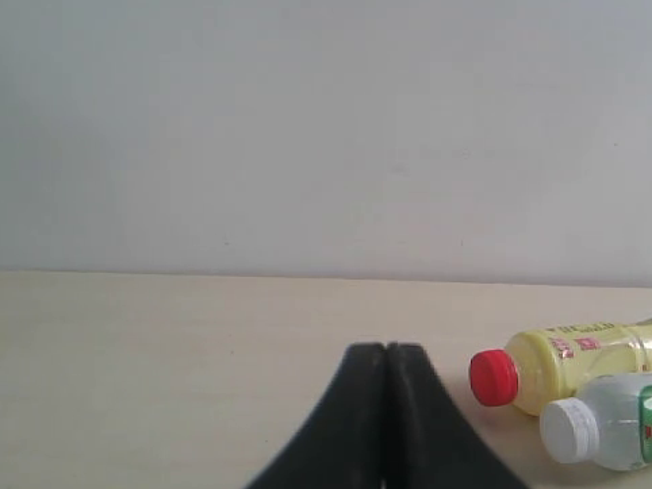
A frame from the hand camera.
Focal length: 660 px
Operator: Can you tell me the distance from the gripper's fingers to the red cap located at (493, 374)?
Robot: 38.9cm
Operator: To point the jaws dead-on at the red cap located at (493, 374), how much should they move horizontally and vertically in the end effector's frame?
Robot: right: 7.8cm, down: 21.0cm
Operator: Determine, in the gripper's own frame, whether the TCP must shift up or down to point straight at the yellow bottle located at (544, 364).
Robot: down
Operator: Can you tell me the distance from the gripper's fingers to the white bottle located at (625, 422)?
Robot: 36.7cm
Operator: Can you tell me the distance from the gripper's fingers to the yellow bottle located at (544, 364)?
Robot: 39.4cm
